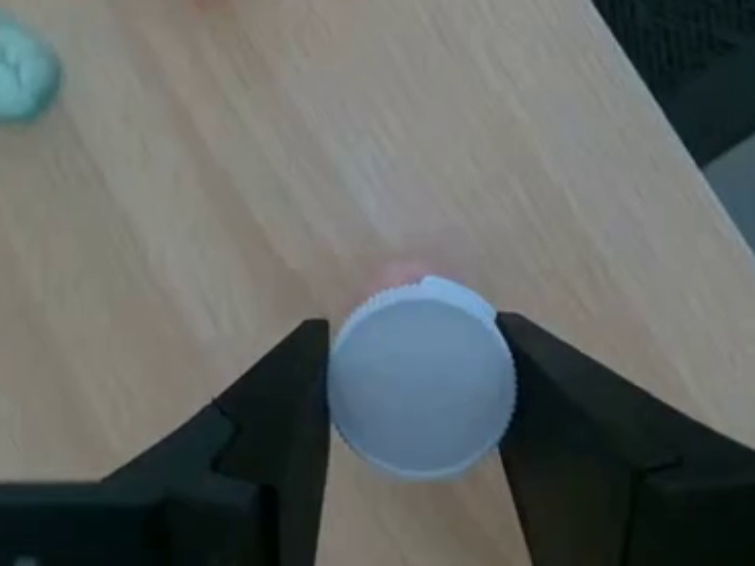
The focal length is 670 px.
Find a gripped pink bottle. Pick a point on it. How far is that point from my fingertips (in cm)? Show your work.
Where the fingertips would meet: pixel (407, 346), depth ≈ 10.9 cm
Gripped pink bottle: pixel (421, 382), depth ≈ 8.8 cm
Forward = object depth - fingertip depth = 8.8 - 10.9 = -2.1 cm
Right of the fingertips ≈ 0.0 cm
Down from the fingertips ≈ 0.1 cm
Distance = √(forward² + right² + down²) = √((-2.1)² + 0.0² + 0.1²) = 2.1 cm
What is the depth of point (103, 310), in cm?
15.6
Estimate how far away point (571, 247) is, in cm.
14.9
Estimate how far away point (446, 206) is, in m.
0.151
